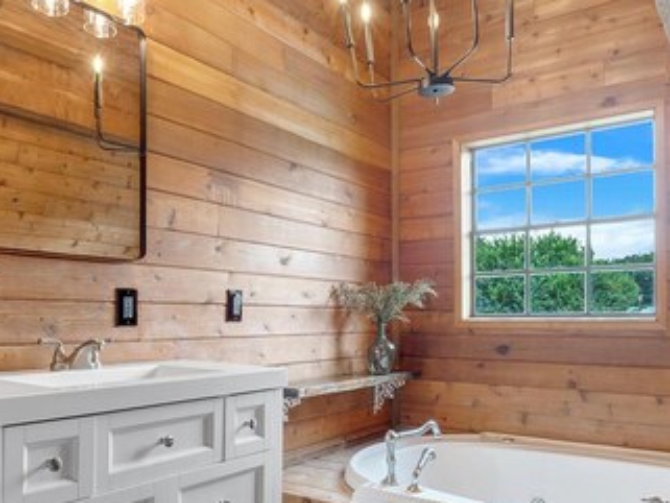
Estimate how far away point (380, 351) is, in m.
3.070
